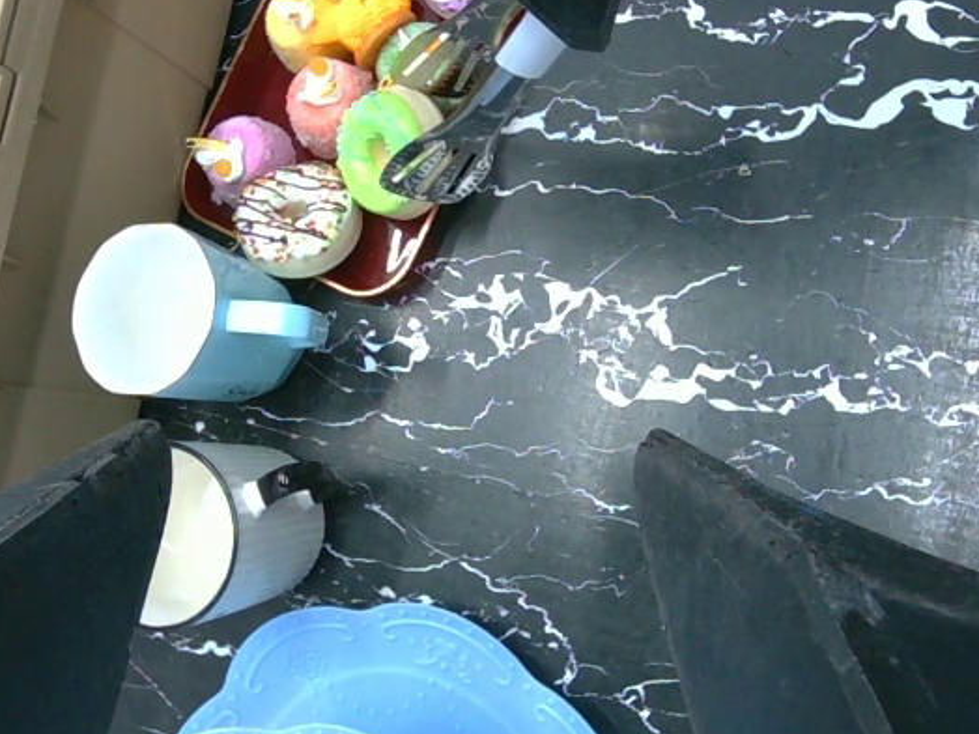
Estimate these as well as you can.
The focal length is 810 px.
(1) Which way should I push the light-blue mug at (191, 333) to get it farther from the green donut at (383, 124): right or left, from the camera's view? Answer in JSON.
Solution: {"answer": "left"}
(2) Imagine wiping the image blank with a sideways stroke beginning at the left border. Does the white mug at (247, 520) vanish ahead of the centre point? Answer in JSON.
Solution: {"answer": "yes"}
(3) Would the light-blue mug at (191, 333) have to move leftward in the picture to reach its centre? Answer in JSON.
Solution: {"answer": "no"}
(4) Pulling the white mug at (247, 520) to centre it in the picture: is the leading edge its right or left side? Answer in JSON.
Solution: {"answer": "right"}
